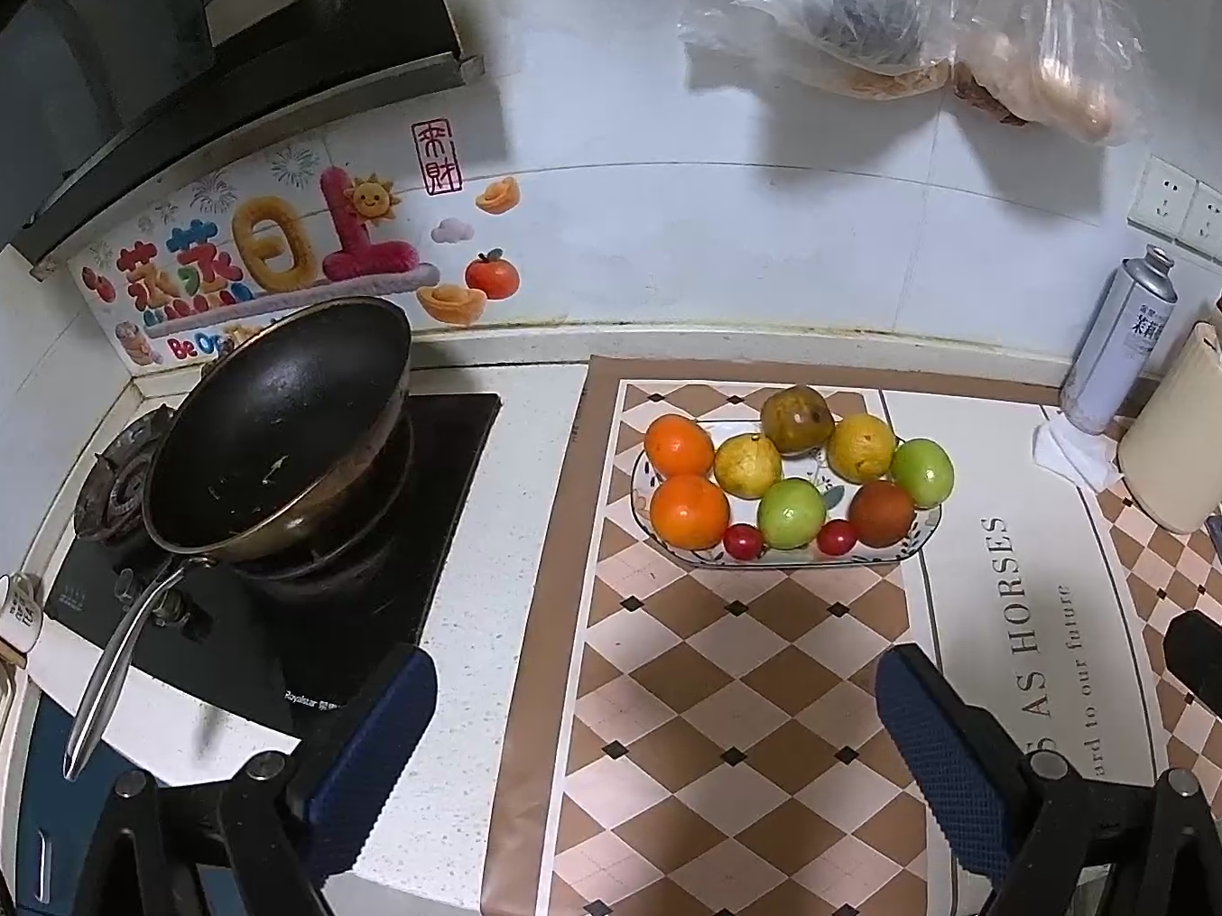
<question>In the camera view, does sliding the black wok toward the red fruit at pixel (881, 513) mean moving it right or left?
Options: right | left</question>
<answer>right</answer>
<question>If the robot kept only the right half of the image, would the red fruit at pixel (881, 513) still be visible?
Options: yes | no</question>
<answer>yes</answer>
<question>Would tapping the oval patterned plate at pixel (921, 540) from the left move it closer to the middle of the image?
Options: no | yes</question>
<answer>no</answer>
<question>Which way would a fan aimed from the black wok at the brown pear push the air, left or right as seen by the camera?
Options: left | right</question>
<answer>right</answer>
